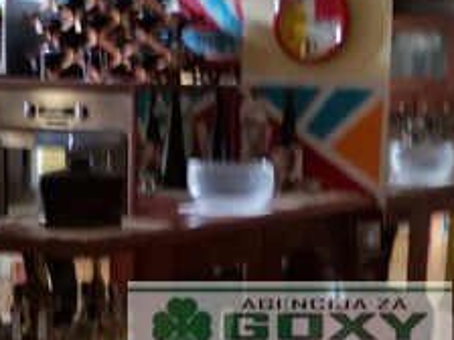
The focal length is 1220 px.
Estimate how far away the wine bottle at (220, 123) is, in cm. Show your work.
Endpoints: (221, 84), (221, 161)
True span: about 27.1 cm
Span in pixels = 161 - 84 = 77 px
Depth = focal length * true span / span in pixels = 1220 * 27.1 / 77 = 429.4 cm
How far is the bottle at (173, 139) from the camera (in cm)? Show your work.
Endpoints: (179, 87), (173, 190)
True span: about 35.4 cm
Span in pixels = sqrt((179 - 173)^2 + (190 - 87)^2) = 103 px
Depth = focal length * true span / span in pixels = 1220 * 35.4 / 103 = 419.3 cm
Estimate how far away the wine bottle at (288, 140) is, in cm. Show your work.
Endpoints: (287, 90), (287, 190)
True span: about 32.8 cm
Span in pixels = 190 - 90 = 100 px
Depth = focal length * true span / span in pixels = 1220 * 32.8 / 100 = 400.2 cm
